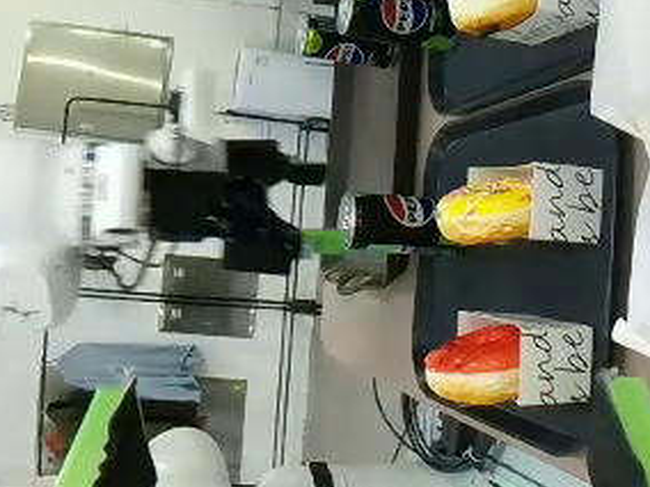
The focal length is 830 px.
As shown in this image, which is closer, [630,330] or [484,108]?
[630,330]

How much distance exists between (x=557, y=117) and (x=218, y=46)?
351.9 cm

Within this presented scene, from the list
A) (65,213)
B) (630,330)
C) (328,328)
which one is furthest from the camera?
(328,328)

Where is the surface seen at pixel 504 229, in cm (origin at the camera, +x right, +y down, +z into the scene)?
(12.2, -0.9, 55.6)

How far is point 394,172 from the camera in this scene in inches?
34.44

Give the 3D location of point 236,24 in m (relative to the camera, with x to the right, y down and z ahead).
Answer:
(-0.435, -1.071, 3.942)

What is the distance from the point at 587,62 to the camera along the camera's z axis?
0.550 meters

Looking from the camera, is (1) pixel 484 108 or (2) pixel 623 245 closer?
(2) pixel 623 245

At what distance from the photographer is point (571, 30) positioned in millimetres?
559

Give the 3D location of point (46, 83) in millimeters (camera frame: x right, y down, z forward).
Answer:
(-1335, -750, 3764)

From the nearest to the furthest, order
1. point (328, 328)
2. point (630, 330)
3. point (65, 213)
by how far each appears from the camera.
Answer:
point (630, 330) < point (65, 213) < point (328, 328)

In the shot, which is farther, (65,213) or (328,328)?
(328,328)

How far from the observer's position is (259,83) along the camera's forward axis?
3697mm

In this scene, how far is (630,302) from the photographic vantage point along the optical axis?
0.457m

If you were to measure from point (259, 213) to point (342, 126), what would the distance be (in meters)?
0.428

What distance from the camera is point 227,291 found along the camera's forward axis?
3.834 metres

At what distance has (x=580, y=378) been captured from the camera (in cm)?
52.1

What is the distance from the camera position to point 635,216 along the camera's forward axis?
0.492 m

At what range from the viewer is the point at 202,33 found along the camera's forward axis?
3912mm

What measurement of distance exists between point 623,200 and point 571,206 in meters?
0.038

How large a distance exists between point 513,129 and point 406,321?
0.258m

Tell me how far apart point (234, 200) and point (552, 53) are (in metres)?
0.272

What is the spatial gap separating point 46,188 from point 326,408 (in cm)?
320.6
